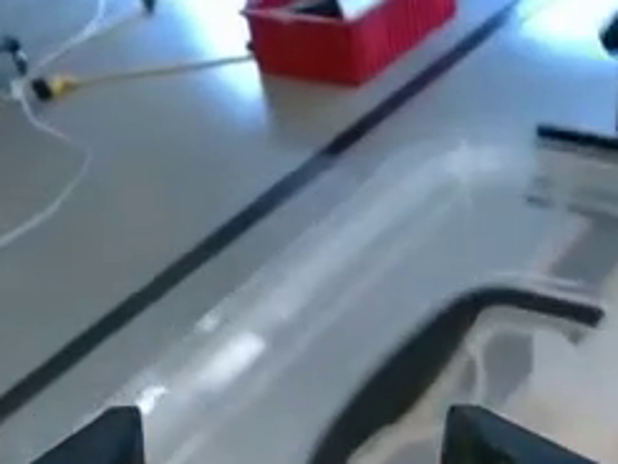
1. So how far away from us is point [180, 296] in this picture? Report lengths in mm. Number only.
1742
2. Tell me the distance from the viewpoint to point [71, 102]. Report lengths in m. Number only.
2.765
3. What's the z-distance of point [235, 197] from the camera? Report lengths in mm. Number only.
2048
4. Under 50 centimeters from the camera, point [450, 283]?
Yes
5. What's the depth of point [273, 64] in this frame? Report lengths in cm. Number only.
264.3
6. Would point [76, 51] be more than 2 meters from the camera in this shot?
Yes
